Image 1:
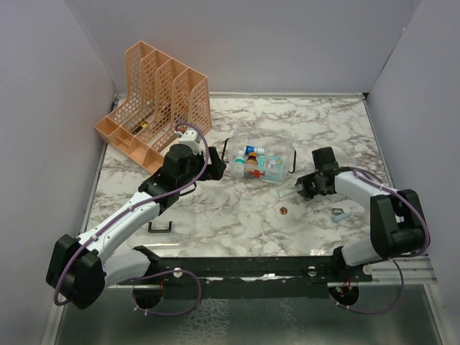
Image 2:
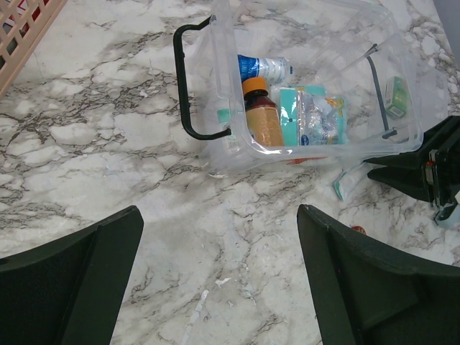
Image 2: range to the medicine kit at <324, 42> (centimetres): 43.8
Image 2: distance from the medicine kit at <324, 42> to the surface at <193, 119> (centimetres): 26.2
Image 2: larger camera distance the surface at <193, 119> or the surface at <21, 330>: surface at <193, 119>
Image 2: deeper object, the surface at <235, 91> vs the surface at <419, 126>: surface at <419, 126>
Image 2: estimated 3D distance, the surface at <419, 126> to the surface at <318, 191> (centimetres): 13.8
